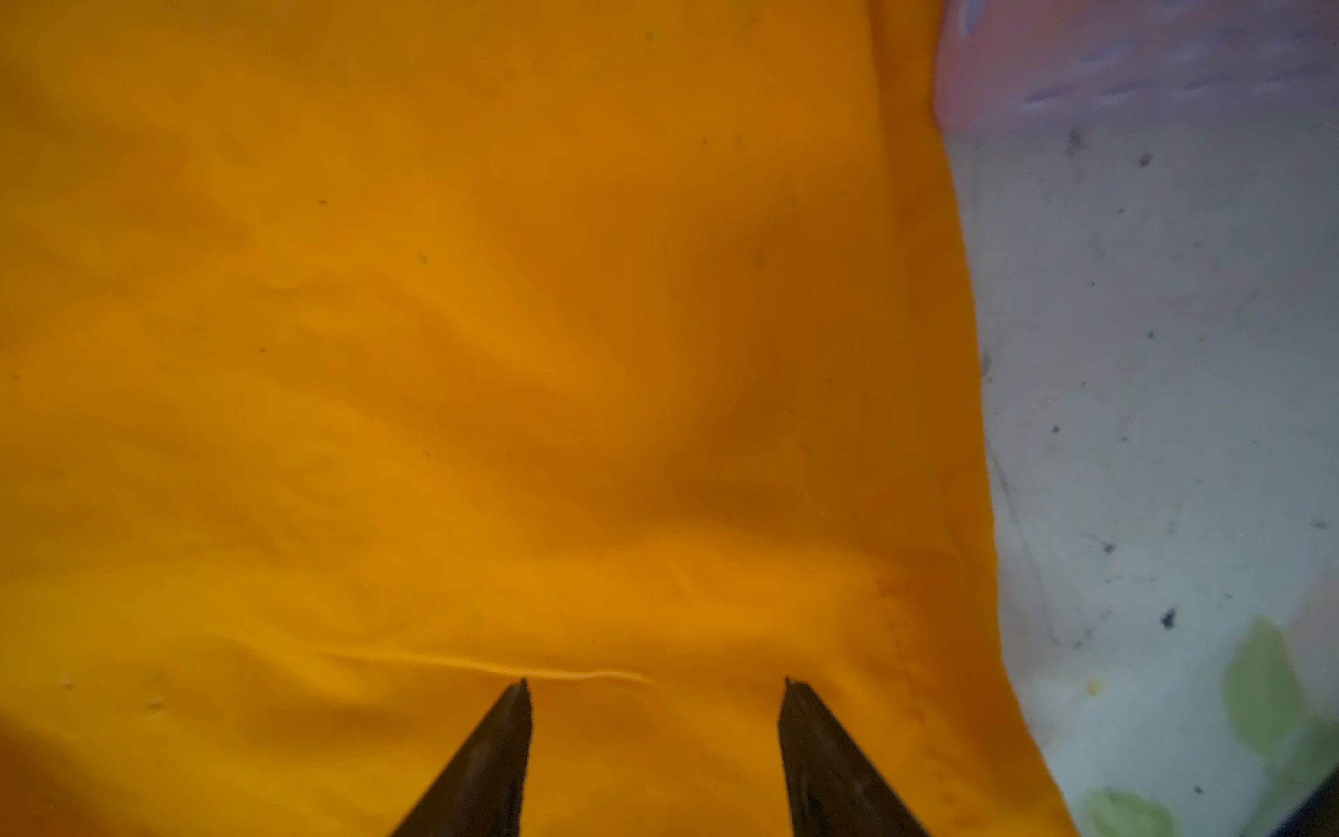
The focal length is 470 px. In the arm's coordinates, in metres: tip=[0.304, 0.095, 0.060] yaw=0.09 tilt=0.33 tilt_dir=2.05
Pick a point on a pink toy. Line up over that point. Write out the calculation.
Pink toy: pixel (1039, 62)
Spot straight below the gripper: (670, 601)
Gap right in the picture: about 0.068 m
Gap up in the picture: about 0.114 m
Picture right, in the arm's axes = (cos(yaw), sin(yaw)) = (cos(0.09), sin(0.09)) = (0.996, 0.090)
Picture up, in the arm's axes = (-sin(yaw), cos(yaw)) = (-0.090, 0.996)
Move = gap right * picture right + gap up * picture up = 0.068 * (0.996, 0.090) + 0.114 * (-0.090, 0.996) = (0.057, 0.120) m
Goal = tip + move = (0.304, 0.095) + (0.057, 0.120) = (0.361, 0.215) m
Length of the move = sqrt(0.057^2 + 0.120^2) = 0.133 m
Already lined up (within 0.02 m)? 0.133 >= 0.02, so no
